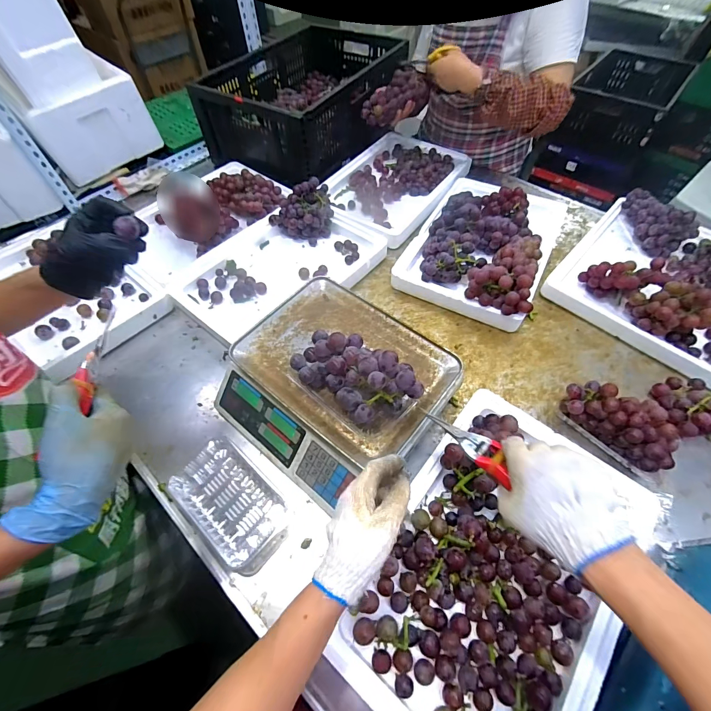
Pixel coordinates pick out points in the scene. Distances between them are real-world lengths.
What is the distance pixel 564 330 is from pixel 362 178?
73.5 centimetres

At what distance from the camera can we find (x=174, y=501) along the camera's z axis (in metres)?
0.546

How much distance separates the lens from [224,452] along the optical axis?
595 mm

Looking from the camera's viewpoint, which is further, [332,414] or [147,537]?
[147,537]

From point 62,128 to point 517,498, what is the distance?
139.4cm

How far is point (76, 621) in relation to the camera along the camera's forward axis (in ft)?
1.725

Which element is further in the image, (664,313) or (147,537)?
(664,313)

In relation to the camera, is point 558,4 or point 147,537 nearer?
point 147,537

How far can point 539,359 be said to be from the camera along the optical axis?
2.353 ft

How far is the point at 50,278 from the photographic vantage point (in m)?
0.436

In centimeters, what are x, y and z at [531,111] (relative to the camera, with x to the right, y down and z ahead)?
(43.0, -59.4, 84.4)

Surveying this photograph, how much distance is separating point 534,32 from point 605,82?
160.1 cm

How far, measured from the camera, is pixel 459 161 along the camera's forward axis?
1.077 meters

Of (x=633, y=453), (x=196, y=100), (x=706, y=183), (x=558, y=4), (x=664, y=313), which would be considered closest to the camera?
(x=633, y=453)

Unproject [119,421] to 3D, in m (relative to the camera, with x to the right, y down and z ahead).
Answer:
(-0.230, 0.064, 0.339)

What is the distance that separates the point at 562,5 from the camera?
0.790 meters

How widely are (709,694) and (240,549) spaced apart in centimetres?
49.8

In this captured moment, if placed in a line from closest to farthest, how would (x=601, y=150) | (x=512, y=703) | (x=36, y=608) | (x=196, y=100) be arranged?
(x=512, y=703)
(x=36, y=608)
(x=196, y=100)
(x=601, y=150)

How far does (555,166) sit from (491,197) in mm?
1272

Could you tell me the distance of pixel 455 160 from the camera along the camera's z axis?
3.542ft

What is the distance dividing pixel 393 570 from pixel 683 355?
0.690 meters

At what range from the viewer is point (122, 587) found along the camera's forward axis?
56.7 cm

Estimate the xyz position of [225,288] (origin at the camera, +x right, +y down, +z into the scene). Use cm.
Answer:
(-30.1, -15.6, 80.3)
